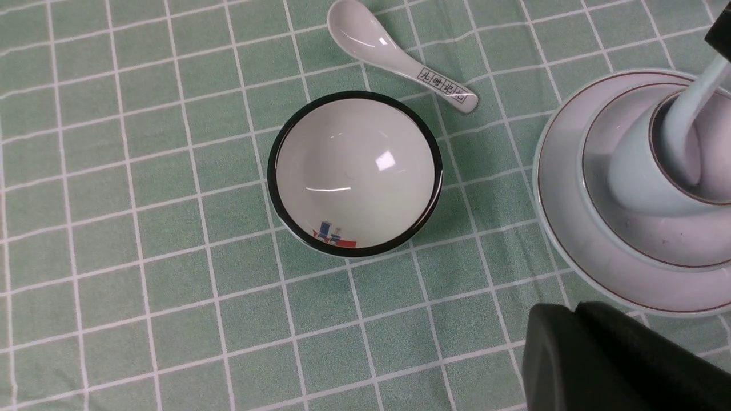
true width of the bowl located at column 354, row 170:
11.3 cm
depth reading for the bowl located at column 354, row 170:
36.1 cm
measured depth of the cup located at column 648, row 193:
31.2 cm
